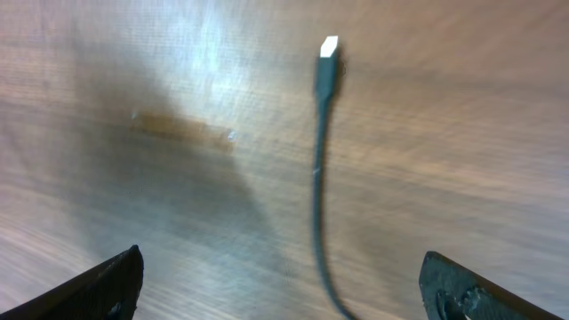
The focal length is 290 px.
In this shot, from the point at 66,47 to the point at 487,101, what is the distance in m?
0.295

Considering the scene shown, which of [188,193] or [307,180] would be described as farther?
[188,193]

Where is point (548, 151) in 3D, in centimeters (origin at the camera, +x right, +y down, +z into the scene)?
(12.5, -0.4, 13.3)

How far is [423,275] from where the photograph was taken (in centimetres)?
9.3

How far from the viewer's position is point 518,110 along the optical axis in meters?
0.135

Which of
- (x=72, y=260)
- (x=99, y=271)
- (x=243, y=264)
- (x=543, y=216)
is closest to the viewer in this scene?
(x=99, y=271)

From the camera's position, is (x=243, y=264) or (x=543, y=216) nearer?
(x=543, y=216)

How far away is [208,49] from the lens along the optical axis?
186 mm

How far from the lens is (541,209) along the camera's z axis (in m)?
0.138

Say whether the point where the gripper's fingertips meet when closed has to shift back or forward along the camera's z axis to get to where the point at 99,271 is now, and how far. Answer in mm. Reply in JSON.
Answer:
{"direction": "back", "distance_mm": 20}

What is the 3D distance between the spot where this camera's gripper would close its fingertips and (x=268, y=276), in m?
0.110

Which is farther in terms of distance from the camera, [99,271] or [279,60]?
[279,60]

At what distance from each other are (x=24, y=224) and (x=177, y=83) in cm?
23.3

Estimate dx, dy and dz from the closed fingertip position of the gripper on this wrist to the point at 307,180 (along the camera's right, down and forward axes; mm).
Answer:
(16, -22, 81)

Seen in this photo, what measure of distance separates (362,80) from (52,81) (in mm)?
252

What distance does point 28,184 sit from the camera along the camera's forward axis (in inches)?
10.69

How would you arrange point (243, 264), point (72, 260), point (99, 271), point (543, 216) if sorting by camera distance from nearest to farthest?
point (99, 271) → point (543, 216) → point (243, 264) → point (72, 260)

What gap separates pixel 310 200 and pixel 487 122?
101mm

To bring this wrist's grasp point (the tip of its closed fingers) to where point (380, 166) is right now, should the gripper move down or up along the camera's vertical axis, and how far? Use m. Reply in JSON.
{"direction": "up", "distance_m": 0.031}

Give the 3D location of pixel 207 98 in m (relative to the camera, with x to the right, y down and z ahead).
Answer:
(-0.049, -0.040, 0.191)

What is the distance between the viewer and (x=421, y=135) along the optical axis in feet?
0.495

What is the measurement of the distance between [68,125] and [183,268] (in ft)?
0.507

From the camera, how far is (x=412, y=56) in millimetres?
147

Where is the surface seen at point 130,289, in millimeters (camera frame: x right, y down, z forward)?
(-46, 40, 88)

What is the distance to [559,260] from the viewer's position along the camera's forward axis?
0.138 m

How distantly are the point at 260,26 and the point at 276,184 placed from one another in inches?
3.81

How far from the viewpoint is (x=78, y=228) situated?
0.255m
